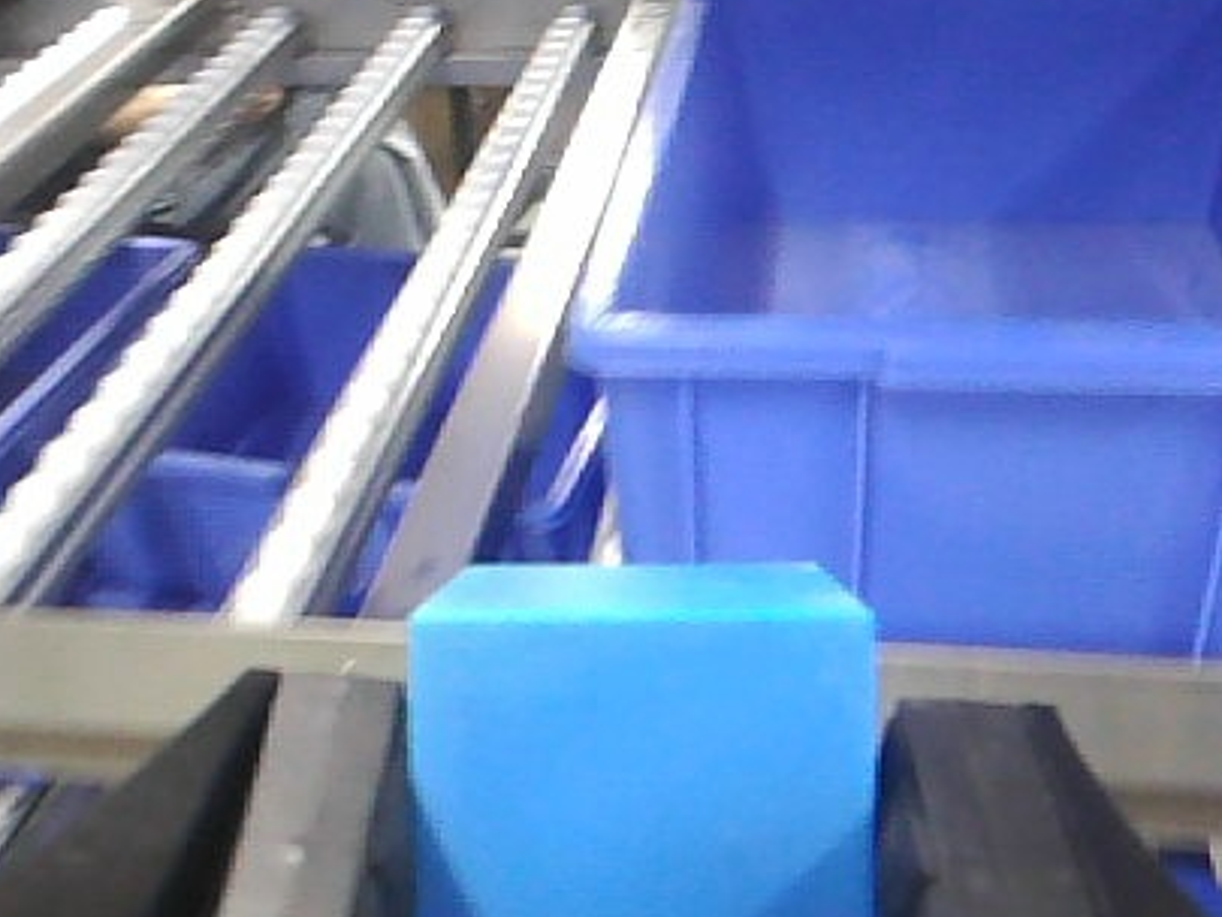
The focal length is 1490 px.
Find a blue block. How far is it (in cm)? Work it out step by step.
Position in the image: (638, 773)
Endpoints: (417, 818), (873, 818)
Size in the image = 873 - 417 = 456 px
Physical size: about 3.3 cm
Depth = focal length * physical size / size in the image = 1490 * 3.3 / 456 = 10.8 cm
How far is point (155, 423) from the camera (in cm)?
90.3
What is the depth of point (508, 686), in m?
0.107
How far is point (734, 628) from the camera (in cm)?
10.6
